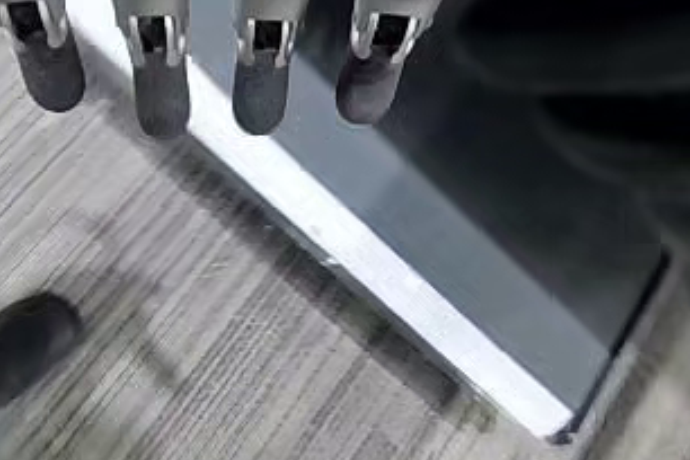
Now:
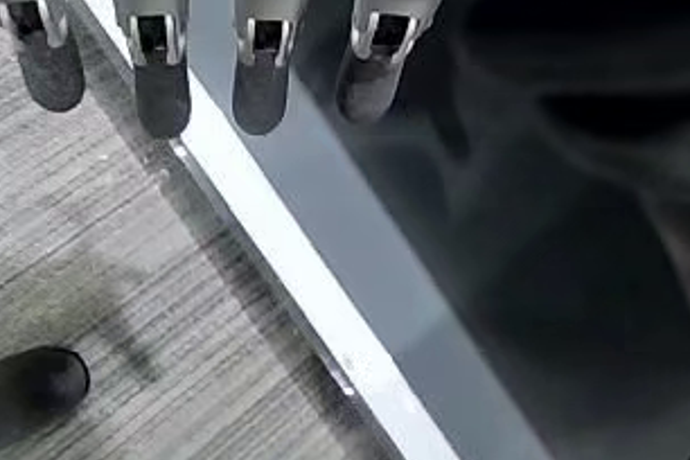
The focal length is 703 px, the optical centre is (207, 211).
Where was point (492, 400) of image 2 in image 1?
[461, 233]
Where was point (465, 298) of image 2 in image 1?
[414, 143]
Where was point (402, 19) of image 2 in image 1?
on the gripper
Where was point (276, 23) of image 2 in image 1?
on the gripper
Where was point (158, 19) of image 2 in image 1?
on the gripper
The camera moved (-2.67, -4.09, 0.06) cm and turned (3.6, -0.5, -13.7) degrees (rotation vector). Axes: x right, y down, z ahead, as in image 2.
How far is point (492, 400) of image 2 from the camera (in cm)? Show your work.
In image 1: (461, 233)
Lens distortion: small
Without the rotation = (461, 233) rotated by (-3.6, 0.5, 13.7) degrees = (452, 338)
Parallax in y = 338 - 400 = -62 px
Pixels from centre = 338 - 211 = 127 px
Depth = (focal length * move down - pixels from centre * move ahead) / parallax = (703 * (-4.09) - 127 * 0.06) / (-62) = (-2875.27 - 7.62) / (-62) = -2882.89 / (-62) = 46.5 cm
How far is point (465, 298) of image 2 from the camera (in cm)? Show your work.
In image 1: (414, 143)
Lens distortion: small
Without the rotation = (414, 143) rotated by (-3.6, 0.5, 13.7) degrees = (425, 238)
Parallax in y = 238 - 298 = -60 px
Pixels from centre = 238 - 211 = 27 px
Depth = (focal length * move down - pixels from centre * move ahead) / parallax = (703 * (-4.09) - 27 * 0.06) / (-60) = (-2875.27 - 1.62) / (-60) = -2876.89 / (-60) = 47.9 cm
